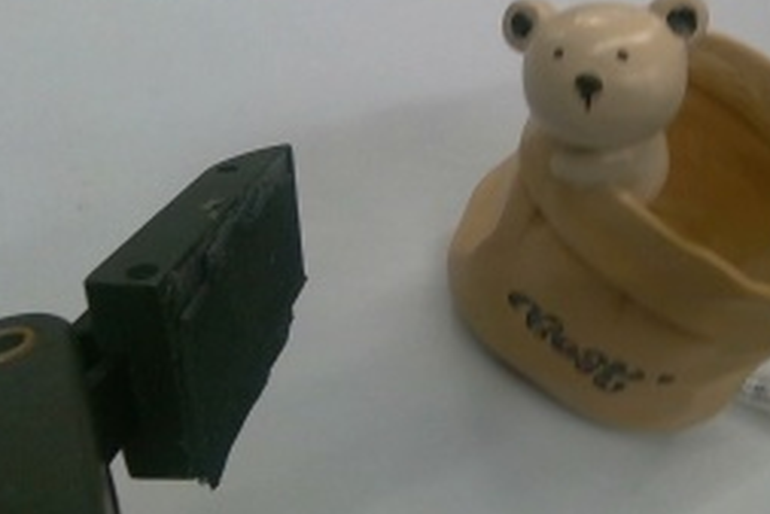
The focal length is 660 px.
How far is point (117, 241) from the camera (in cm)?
17.6
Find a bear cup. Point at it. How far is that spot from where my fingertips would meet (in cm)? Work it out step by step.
Where the fingertips would meet: at (542, 185), depth: about 11.2 cm
Bear cup: at (631, 296), depth: about 12.9 cm
Forward = object depth - fingertip depth = 12.9 - 11.2 = 1.7 cm
Right of the fingertips: about 1.9 cm
Down from the fingertips: about 2.2 cm
Straight-line distance = sqrt(forward^2 + right^2 + down^2) = sqrt(1.7^2 + 1.9^2 + 2.2^2) = 3.4 cm
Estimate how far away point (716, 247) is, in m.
0.19
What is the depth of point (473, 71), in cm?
24.7
